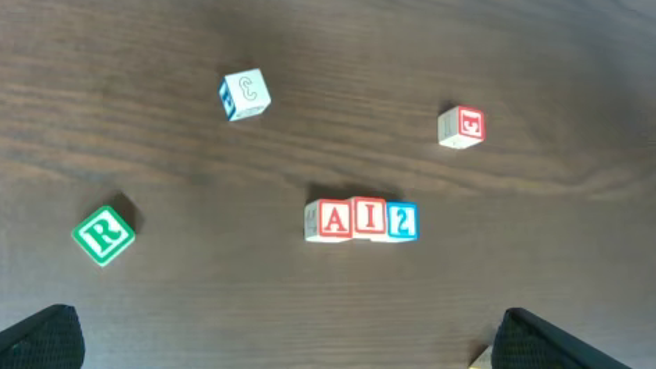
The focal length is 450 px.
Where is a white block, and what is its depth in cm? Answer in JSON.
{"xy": [328, 212], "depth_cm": 35.4}
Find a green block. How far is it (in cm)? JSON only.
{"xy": [103, 234], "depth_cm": 29.7}
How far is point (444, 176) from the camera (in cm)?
43.3
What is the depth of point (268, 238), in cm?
36.4
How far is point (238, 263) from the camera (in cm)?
35.2
